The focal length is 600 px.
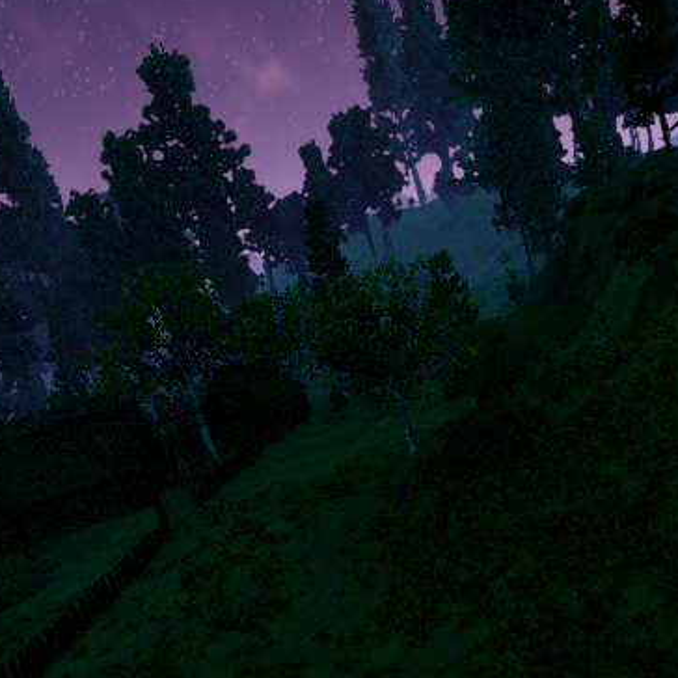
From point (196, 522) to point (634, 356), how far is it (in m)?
26.3

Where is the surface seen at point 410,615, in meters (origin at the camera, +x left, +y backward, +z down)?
(-2.30, -18.08, 8.98)

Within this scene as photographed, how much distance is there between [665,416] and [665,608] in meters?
10.4

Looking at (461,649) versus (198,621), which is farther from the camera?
(198,621)

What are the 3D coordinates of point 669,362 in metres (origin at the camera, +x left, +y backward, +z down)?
(-14.70, -25.47, 1.10)

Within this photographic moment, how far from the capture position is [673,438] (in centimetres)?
1981

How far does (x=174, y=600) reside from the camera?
82.8ft

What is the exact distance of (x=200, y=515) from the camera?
121 ft

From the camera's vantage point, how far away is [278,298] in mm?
67362

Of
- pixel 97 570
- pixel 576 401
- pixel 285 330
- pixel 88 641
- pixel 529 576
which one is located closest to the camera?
pixel 529 576

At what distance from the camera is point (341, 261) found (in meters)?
77.5

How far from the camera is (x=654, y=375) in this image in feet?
83.2

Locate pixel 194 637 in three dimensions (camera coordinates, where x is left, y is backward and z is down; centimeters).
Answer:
(543, -2152, 1129)

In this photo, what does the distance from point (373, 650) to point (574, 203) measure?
156 feet

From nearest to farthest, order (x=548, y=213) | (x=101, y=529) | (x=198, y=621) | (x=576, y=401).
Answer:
(x=198, y=621) → (x=576, y=401) → (x=101, y=529) → (x=548, y=213)

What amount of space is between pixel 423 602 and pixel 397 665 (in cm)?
272

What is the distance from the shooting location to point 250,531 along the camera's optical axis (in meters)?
30.7

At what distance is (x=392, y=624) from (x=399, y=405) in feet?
37.0

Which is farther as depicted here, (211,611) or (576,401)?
(576,401)

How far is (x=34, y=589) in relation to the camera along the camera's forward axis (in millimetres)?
37911

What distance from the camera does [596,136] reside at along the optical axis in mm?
68616

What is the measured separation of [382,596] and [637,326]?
1950 centimetres

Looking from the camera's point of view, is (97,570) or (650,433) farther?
(97,570)
